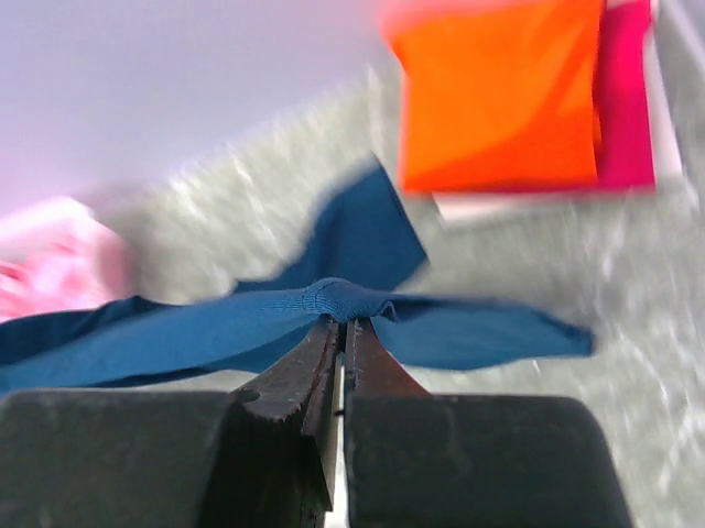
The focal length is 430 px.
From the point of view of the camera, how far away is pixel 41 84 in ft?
1.545

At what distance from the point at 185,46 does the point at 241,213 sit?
0.241 meters

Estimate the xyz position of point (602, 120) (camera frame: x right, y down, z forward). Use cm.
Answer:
(23.2, -13.6, 41.4)

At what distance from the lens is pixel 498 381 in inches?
19.05

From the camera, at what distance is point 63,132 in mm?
548

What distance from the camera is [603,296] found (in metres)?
0.456

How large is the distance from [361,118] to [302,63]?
0.342ft

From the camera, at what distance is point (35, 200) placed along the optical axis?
0.671m

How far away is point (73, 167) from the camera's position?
2.038 ft

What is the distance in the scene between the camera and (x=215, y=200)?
670mm

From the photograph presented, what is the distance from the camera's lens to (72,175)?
0.637 m

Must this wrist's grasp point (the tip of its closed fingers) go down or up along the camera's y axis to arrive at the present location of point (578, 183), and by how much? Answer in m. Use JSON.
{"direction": "up", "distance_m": 0.096}

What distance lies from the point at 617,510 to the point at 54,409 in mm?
42

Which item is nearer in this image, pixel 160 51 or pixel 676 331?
pixel 676 331

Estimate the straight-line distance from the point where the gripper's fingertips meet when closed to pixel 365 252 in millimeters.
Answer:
414

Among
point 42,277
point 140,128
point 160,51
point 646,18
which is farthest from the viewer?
point 42,277

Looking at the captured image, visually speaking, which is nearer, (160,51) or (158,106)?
(160,51)

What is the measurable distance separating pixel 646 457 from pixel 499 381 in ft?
0.500

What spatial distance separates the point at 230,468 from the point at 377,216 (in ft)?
1.750

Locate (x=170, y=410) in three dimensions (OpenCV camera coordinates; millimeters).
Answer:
(-15, 12, 33)

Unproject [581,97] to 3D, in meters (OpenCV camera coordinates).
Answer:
(0.205, -0.153, 0.400)

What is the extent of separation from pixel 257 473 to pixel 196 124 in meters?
0.637

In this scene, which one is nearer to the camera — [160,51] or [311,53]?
[160,51]

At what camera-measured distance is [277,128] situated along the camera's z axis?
2.111ft

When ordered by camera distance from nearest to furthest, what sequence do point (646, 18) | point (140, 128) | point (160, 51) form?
point (646, 18) → point (160, 51) → point (140, 128)

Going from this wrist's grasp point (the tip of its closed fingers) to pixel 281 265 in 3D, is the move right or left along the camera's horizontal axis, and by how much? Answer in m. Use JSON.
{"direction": "left", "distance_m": 0.107}

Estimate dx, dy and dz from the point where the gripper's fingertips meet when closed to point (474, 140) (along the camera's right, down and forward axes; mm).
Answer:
(123, -145, 302)
